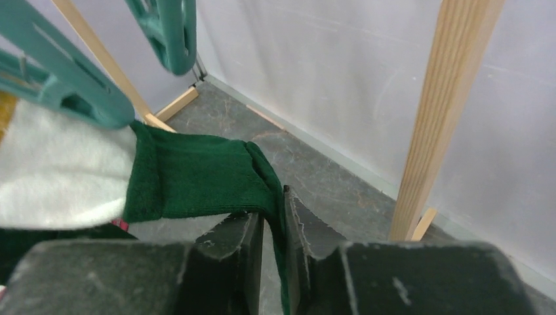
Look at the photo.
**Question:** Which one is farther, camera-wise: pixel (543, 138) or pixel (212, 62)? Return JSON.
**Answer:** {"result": "pixel (212, 62)"}

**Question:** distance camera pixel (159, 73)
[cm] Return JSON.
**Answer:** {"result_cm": 75.7}

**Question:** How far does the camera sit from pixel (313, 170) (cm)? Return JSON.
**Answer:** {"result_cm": 51.4}

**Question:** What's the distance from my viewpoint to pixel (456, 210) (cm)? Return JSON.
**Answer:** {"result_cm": 39.9}

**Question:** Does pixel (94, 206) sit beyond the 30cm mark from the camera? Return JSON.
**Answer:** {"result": false}

